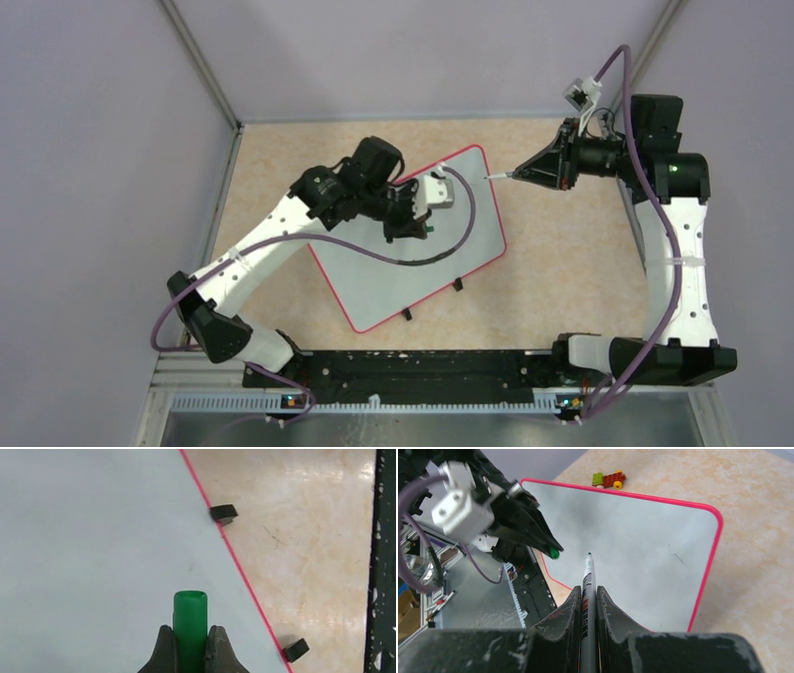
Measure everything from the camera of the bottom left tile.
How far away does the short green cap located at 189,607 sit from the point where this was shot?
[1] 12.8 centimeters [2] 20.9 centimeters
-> [1] 12.8 centimeters
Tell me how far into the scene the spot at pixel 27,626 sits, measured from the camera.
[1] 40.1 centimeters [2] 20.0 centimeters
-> [2] 20.0 centimeters
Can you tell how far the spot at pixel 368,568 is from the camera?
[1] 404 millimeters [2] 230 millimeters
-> [1] 404 millimeters
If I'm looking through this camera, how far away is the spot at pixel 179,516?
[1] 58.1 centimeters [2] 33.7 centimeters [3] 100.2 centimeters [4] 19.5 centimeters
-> [2] 33.7 centimeters
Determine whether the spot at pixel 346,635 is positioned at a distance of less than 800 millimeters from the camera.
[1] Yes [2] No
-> [1] Yes
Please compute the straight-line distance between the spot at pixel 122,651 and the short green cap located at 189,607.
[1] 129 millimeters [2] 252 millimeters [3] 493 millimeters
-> [1] 129 millimeters
